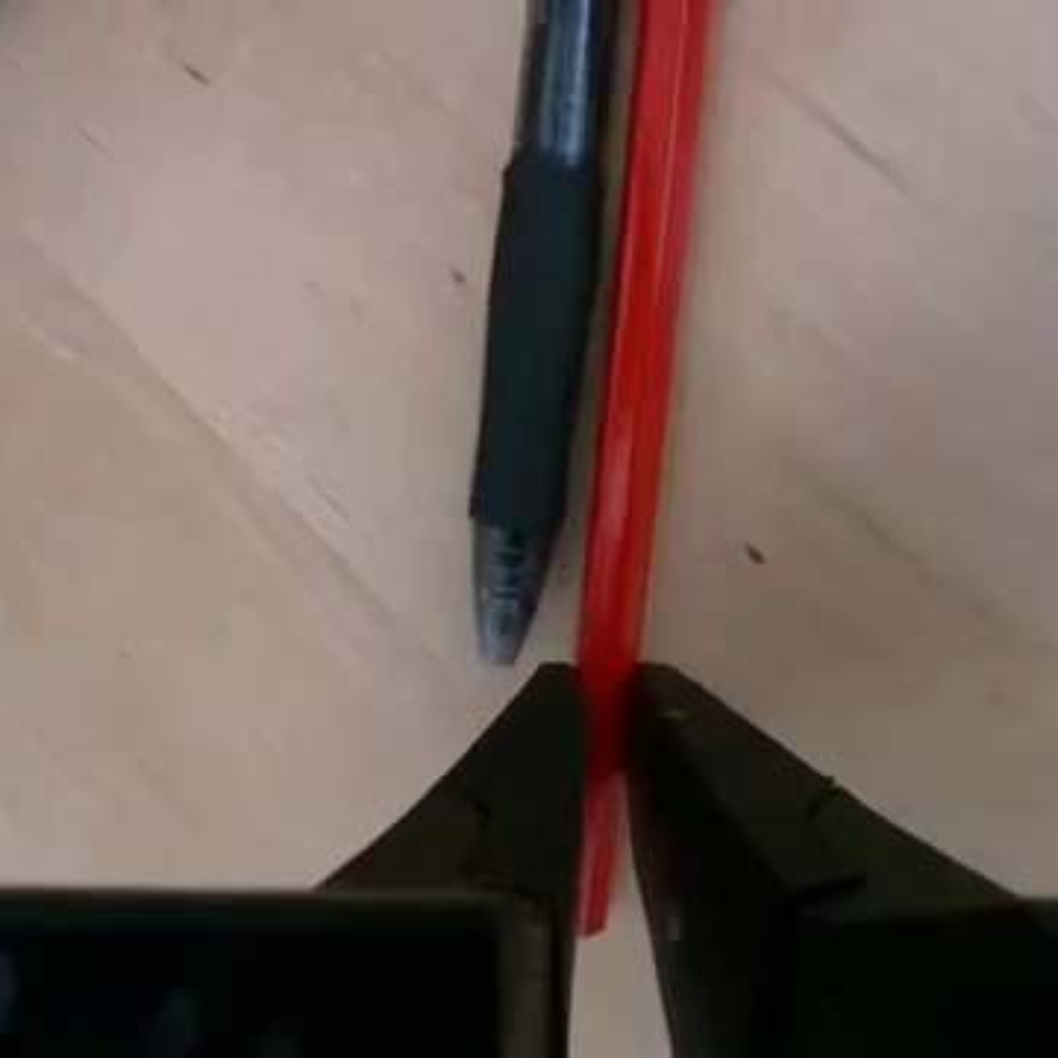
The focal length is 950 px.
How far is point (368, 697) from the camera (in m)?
0.103
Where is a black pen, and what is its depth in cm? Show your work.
Position in the image: (536, 327)
Edges: (485, 323), (590, 336)
Size in the image = sqrt((590 - 485)^2 + (336 - 323)^2) = 106 px
Physical size: about 1.0 cm
Depth = focal length * physical size / size in the image = 950 * 1.0 / 106 = 9.0 cm
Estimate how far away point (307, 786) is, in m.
0.107
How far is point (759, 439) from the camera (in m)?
0.087
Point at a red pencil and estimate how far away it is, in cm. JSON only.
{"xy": [639, 354], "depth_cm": 8.9}
